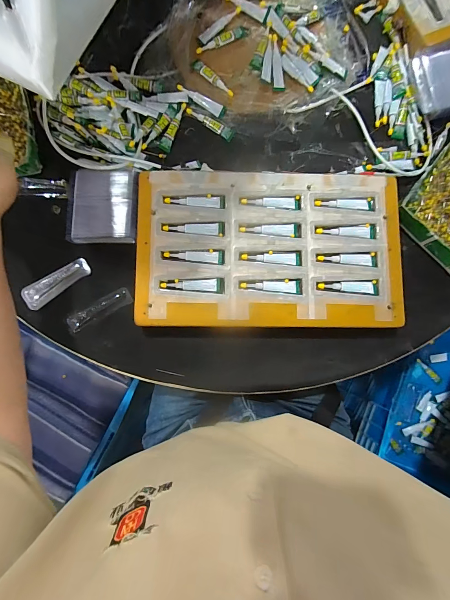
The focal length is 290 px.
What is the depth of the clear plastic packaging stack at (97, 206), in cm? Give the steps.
Edges: (101, 170), (101, 243)
True size ≈ 10.7 cm
Size in pixels = 243 - 170 = 73 px
Distance from the camera = focal length × true size / size in pixels = 290 × 10.7 / 73 = 42.5 cm
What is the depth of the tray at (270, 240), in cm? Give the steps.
Edges: (135, 248), (401, 250)
True size ≈ 39.0 cm
Size in pixels = √((401 - 135)² + (250 - 248)²) = 266 px
Distance from the camera = focal length × true size / size in pixels = 290 × 39.0 / 266 = 42.5 cm
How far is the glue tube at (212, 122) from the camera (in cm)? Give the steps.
Edges: (186, 107), (232, 137)
True size ≈ 8.9 cm
Size in pixels = √((232 - 186)² + (137 - 107)²) = 55 px
Distance from the camera = focal length × true size / size in pixels = 290 × 8.9 / 55 = 46.9 cm
